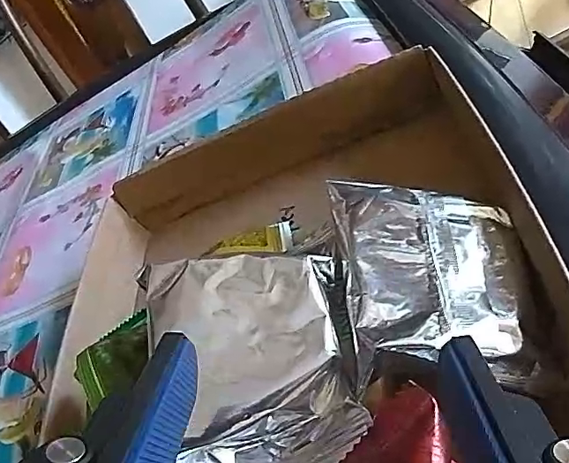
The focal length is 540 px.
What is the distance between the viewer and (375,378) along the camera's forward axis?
5.89 inches

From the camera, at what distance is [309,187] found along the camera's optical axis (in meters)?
0.28

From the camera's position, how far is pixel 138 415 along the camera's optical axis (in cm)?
9.1

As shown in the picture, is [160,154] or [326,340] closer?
[326,340]

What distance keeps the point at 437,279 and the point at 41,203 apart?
15.76 inches

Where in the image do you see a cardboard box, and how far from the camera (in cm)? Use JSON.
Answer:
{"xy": [278, 114], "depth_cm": 28.5}

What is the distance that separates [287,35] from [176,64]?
0.15 meters

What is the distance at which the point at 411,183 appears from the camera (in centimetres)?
25.0

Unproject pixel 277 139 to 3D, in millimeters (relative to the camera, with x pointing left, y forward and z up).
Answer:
(4, 293, 50)

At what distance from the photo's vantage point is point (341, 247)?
0.18 meters

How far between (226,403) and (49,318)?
22.3 centimetres

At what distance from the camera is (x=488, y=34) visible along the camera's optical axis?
332 mm

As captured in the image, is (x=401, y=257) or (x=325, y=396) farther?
(x=401, y=257)

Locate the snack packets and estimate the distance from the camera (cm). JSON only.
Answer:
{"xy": [251, 352], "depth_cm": 16.3}

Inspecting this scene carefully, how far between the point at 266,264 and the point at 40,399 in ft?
0.64

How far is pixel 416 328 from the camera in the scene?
6.04 inches

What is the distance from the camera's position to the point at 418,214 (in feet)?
0.62

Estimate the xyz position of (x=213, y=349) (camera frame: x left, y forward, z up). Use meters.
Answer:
(0.022, 0.167, -0.037)

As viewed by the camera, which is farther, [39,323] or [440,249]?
[39,323]
